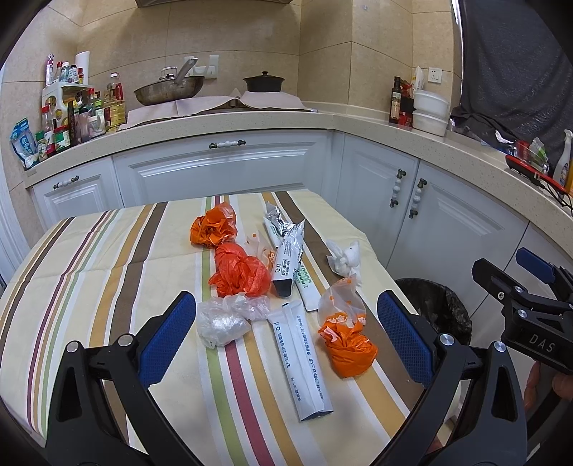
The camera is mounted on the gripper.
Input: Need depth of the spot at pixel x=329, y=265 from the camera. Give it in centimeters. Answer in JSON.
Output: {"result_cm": 31}
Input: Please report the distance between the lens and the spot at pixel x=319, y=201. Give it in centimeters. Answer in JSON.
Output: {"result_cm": 49}
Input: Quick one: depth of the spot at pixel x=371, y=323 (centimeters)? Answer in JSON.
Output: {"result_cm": 22}
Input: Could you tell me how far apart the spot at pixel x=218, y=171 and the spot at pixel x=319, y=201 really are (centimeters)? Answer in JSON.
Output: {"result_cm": 39}
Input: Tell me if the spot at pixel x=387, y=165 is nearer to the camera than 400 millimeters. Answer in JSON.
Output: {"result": false}
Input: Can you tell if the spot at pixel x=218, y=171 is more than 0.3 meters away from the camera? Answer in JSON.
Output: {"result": true}
